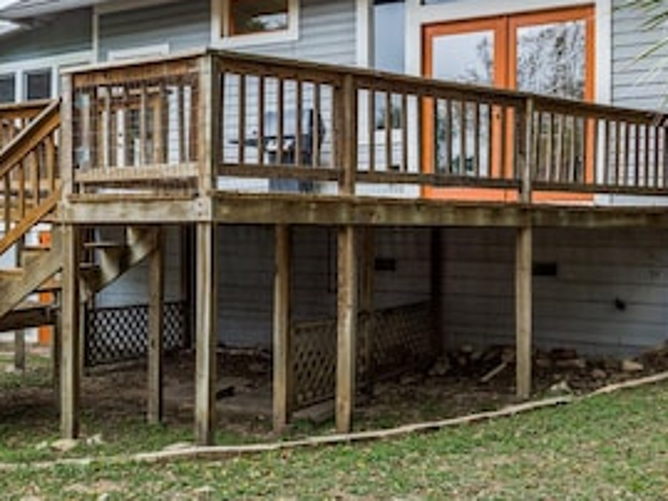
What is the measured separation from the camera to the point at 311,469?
16.7 feet

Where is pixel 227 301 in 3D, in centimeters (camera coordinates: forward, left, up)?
(1056, 131, -61)

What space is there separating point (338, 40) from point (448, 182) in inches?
146

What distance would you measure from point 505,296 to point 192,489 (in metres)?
5.15

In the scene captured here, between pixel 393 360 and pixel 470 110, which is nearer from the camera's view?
pixel 470 110

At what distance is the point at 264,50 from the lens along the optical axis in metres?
10.2

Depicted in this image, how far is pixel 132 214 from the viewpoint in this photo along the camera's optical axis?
5479 mm

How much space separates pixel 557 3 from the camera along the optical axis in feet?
28.5

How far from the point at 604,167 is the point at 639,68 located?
1.26 metres

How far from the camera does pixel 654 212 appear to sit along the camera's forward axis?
316 inches

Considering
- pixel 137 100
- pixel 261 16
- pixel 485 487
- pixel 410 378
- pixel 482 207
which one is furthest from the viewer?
pixel 261 16

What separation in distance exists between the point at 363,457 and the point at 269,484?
2.62 ft

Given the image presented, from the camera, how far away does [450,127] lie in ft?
21.9

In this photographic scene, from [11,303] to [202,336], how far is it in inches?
66.6

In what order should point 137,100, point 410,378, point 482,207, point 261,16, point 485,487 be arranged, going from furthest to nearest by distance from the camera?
1. point 261,16
2. point 410,378
3. point 482,207
4. point 137,100
5. point 485,487

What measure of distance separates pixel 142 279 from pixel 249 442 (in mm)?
5428

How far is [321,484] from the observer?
4.78 m

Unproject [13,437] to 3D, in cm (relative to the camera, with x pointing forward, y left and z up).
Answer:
(605, 228, -133)

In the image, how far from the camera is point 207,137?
5.18m

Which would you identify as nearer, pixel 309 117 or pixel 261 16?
pixel 309 117

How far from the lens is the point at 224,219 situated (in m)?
5.26

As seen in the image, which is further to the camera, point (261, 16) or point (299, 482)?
point (261, 16)

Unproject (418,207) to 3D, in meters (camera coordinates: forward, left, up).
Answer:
(6.46, -0.58, 0.32)
